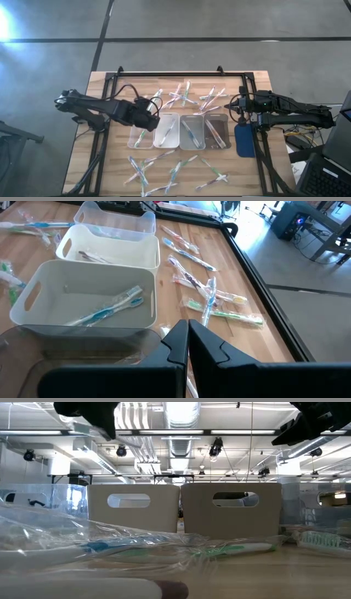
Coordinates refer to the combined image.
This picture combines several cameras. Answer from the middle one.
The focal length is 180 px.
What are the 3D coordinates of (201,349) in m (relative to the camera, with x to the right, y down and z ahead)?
(0.012, 0.022, 0.078)

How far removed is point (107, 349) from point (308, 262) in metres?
3.397

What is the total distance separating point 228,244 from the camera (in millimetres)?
681

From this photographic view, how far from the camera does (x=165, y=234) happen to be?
0.621 meters

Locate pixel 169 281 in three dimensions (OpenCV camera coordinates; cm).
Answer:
(-1.4, -4.2, 46.1)

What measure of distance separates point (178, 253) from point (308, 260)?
3.114 metres

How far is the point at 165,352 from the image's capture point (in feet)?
0.216

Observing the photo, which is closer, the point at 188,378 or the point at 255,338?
the point at 188,378

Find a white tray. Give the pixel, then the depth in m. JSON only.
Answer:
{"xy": [55, 275], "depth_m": 0.323}

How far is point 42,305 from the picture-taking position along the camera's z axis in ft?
0.982

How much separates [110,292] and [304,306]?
2226 mm

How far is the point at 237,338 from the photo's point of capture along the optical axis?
0.385 meters

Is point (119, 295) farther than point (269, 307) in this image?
No

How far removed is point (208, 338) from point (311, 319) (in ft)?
7.423

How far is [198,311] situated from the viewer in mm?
412

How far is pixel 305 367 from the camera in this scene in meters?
0.036

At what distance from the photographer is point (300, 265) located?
263.4 centimetres

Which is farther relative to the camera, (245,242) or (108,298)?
(245,242)
